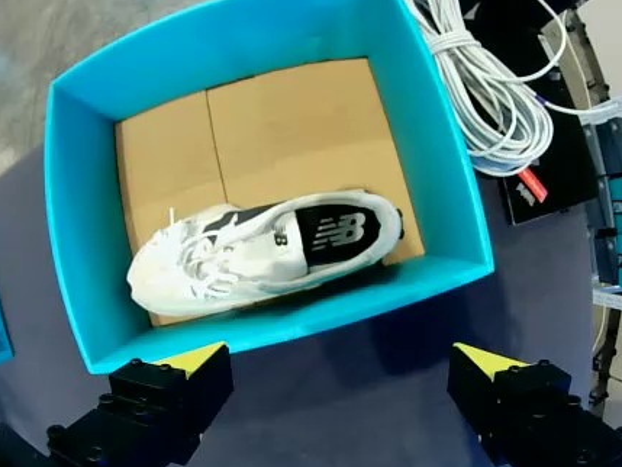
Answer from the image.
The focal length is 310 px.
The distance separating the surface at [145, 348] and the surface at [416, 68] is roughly 36.3 cm.
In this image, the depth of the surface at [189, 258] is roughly 26.4 cm.
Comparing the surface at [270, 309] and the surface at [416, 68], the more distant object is the surface at [270, 309].
